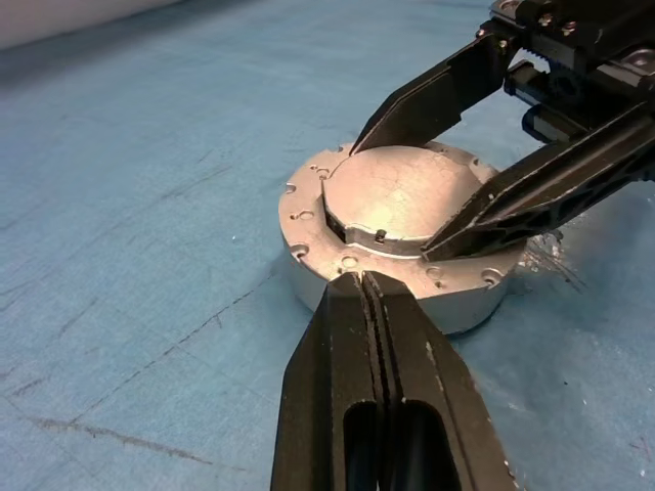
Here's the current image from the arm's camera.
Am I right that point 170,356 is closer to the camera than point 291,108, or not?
Yes

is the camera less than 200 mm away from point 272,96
No

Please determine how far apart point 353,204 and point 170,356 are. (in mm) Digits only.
82

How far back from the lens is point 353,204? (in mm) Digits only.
141

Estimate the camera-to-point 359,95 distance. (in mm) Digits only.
271

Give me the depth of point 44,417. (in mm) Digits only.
122

